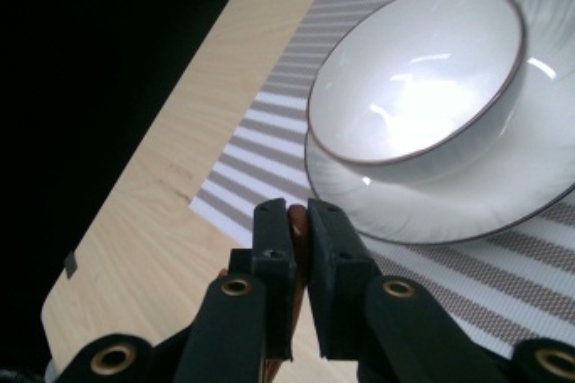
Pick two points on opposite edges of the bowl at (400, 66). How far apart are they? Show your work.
True size ≈ 11.2 cm
Edge pixels: (310, 90), (518, 90)
Size in the image = 518 − 310 = 208 px
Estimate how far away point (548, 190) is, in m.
0.180
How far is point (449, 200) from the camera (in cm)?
21.9
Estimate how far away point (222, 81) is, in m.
0.465
